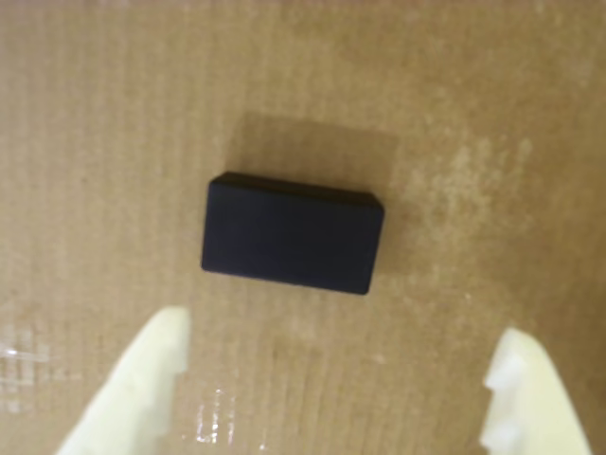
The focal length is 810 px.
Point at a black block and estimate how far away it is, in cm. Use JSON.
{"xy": [272, 229], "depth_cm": 16.7}
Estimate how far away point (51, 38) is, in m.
0.173
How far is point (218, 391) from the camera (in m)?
0.196
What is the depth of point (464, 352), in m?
0.193
